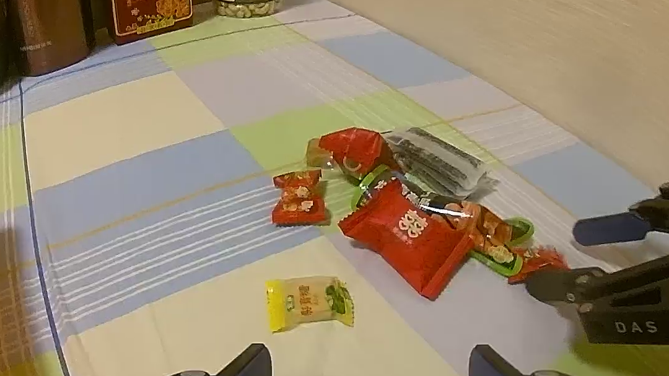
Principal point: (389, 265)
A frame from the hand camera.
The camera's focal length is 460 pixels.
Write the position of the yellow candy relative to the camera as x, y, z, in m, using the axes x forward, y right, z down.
(0.235, -0.031, 0.033)
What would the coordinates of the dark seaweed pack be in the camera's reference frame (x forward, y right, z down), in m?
(0.323, 0.047, -0.055)
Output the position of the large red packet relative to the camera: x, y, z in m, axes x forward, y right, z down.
(0.259, 0.025, -0.002)
